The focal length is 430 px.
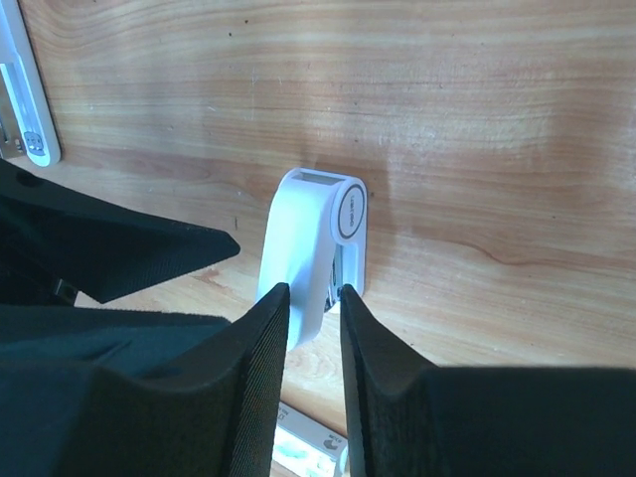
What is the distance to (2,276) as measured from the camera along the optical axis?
0.17 m

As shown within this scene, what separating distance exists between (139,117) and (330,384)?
17.3 centimetres

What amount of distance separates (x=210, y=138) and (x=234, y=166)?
18mm

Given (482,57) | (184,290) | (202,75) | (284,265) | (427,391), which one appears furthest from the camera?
(184,290)

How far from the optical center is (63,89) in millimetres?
253

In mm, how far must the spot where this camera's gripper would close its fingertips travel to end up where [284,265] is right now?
15

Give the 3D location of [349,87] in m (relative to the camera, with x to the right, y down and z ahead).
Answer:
(0.012, -0.056, 0.158)

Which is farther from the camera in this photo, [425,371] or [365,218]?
[365,218]

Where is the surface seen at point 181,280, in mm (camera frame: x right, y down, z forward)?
(-83, 26, 263)

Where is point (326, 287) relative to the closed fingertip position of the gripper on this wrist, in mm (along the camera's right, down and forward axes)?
(5, 0, 10)

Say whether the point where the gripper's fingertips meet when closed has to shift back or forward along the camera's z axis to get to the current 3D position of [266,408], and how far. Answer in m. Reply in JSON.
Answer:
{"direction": "back", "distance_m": 0.052}

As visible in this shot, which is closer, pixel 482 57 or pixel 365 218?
pixel 482 57

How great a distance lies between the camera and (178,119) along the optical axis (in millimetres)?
211

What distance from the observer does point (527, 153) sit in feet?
0.44

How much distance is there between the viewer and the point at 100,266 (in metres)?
0.18

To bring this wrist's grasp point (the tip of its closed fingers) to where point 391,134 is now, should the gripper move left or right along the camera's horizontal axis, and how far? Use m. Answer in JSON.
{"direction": "right", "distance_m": 0.028}

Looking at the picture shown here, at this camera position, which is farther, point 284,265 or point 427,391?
point 284,265

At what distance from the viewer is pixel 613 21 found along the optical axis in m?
0.11

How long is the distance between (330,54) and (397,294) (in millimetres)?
99

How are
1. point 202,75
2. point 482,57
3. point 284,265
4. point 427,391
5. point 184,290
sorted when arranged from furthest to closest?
point 184,290 > point 202,75 > point 284,265 > point 482,57 > point 427,391

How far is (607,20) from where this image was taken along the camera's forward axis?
0.362 feet

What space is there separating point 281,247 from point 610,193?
107 mm

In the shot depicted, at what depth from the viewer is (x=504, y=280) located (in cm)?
15.3

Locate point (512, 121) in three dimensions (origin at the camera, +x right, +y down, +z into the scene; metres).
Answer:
(0.061, -0.037, 0.132)

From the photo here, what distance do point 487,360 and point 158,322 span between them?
12.6cm

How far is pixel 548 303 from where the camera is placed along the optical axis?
148 mm

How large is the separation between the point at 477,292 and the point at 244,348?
0.10m
